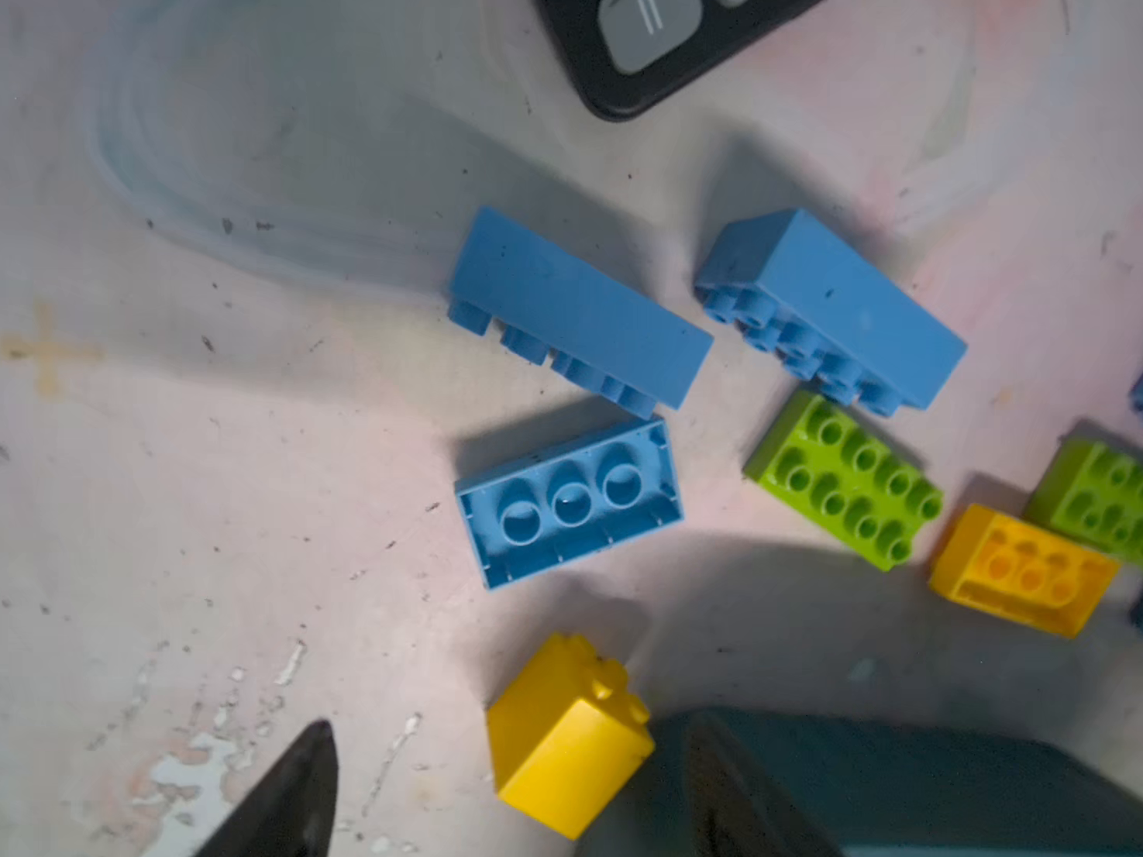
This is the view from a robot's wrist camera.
Horizontally in the photo, is the path from the small blue brick located at x=785, y=283 to the yellow plastic brick located at x=567, y=724 to the right or to the left?
Answer:
left
Using the yellow plastic brick located at x=567, y=724 as the origin, is the small blue brick located at x=785, y=283 up or down along the image's vertical axis?
Answer:
up
Where is the yellow plastic brick located at x=567, y=724 vertically in the frame compared to the black calculator, up or down?
Answer:
down
